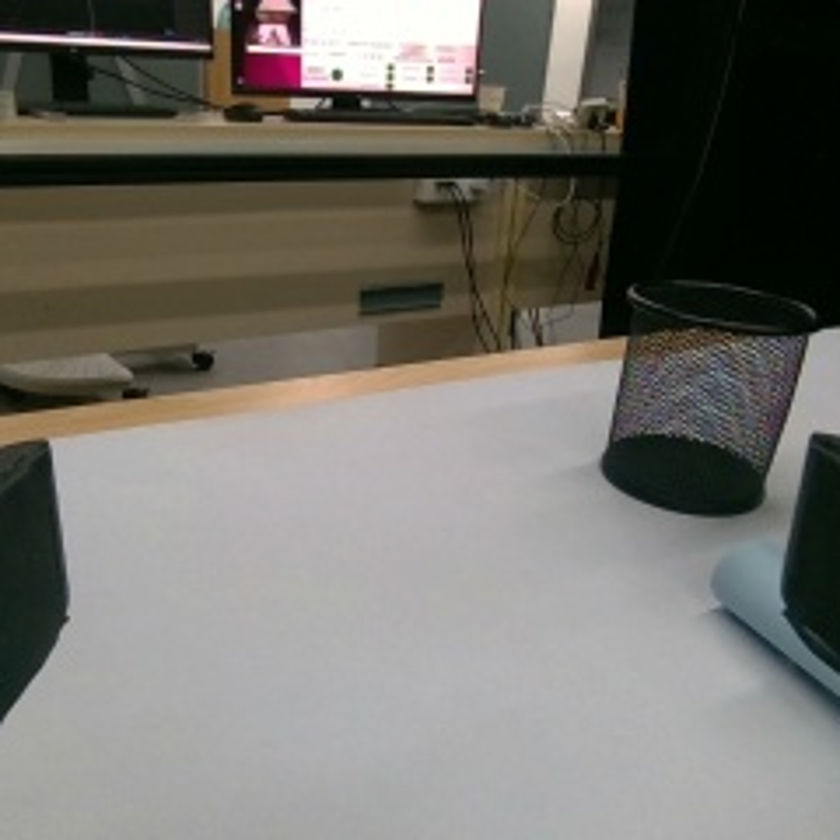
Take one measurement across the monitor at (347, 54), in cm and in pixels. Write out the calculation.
Actual span ~ 59.9 cm
Opposite edges: (232, 54), (477, 54)
Apparent span = 477 - 232 = 245 px
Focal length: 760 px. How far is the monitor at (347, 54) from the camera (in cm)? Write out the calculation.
Depth = focal length * actual span / apparent span = 760 * 59.9 / 245 = 185.8 cm
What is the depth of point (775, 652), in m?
0.282
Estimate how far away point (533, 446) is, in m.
0.445
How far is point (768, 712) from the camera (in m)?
0.253
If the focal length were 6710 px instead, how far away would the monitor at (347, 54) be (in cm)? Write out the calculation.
Depth = focal length * actual span / apparent span = 6710 * 59.9 / 245 = 1640.5 cm
